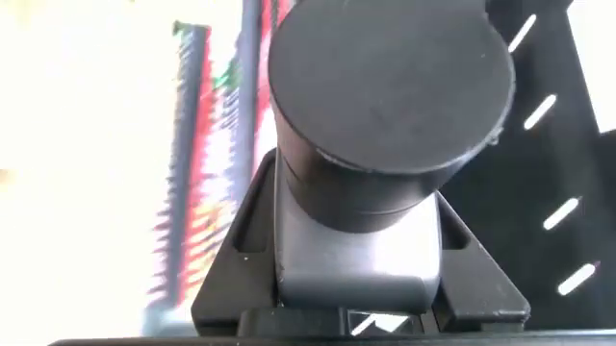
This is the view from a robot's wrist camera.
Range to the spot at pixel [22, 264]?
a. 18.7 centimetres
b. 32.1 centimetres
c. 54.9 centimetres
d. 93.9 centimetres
c
